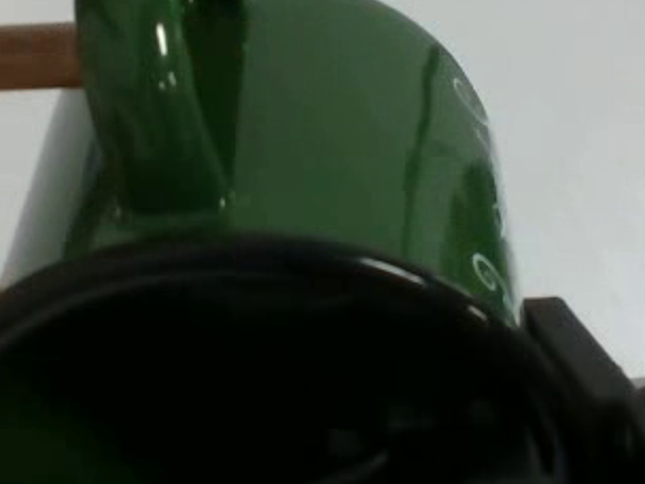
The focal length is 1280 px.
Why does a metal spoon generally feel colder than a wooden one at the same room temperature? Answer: Metal conducts heat away from the hand faster than wood does.
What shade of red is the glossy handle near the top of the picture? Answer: The handle is green, not red.
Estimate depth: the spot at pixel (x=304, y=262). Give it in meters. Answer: 0.140 meters.
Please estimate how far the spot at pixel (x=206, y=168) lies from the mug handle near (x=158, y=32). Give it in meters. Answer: 0.016 meters.
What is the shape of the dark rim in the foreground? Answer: Round, seen as a curve
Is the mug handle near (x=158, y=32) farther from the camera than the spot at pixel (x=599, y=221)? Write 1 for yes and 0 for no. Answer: 0
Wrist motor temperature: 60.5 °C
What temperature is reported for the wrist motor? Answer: 60.5 °C
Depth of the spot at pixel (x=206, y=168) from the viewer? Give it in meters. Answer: 0.144 meters.
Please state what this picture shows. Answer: The picture is a close view of a glossy green mug with a black rim and pale swirl decorations, set against a light background.
